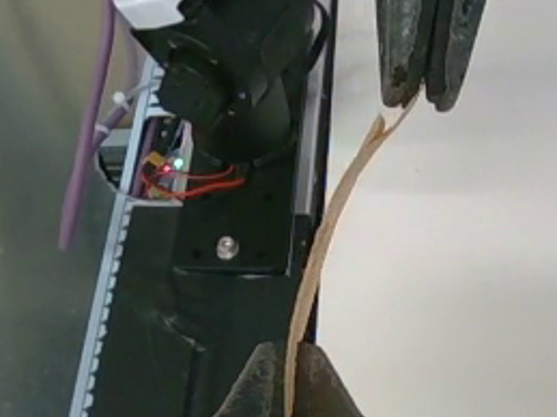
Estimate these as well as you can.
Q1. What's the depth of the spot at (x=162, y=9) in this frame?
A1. 16.5 in.

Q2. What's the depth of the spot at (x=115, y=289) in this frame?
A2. 20.5 in.

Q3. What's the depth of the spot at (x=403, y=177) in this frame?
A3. 20.7 in.

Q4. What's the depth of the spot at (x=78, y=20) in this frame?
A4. 25.3 in.

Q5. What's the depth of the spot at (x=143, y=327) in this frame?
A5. 19.8 in.

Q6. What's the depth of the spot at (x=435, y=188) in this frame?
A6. 20.4 in.

